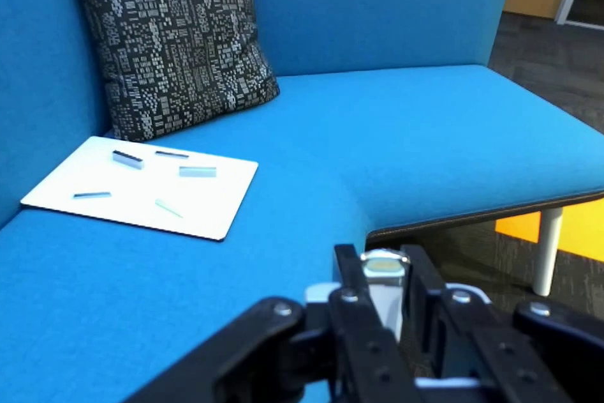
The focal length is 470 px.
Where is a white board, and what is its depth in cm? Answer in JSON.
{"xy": [203, 198], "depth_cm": 67.7}
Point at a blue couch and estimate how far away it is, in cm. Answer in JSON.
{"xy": [45, 305], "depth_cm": 52.8}
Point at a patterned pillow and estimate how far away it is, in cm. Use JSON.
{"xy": [187, 72], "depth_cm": 80.9}
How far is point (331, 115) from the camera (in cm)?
92.6
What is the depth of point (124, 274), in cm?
57.4
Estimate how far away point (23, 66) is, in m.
0.624
